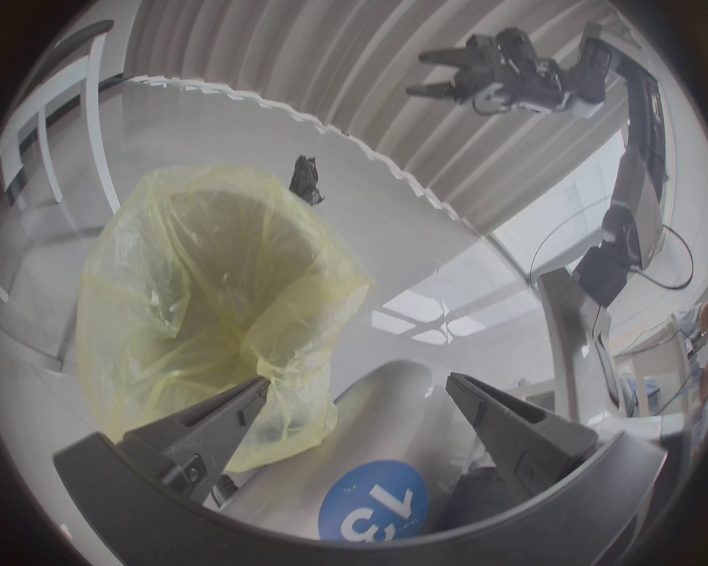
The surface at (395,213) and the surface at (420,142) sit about 60 centimeters from each other.
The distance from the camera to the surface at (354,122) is 98 centimeters.
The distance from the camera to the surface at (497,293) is 111 centimeters.
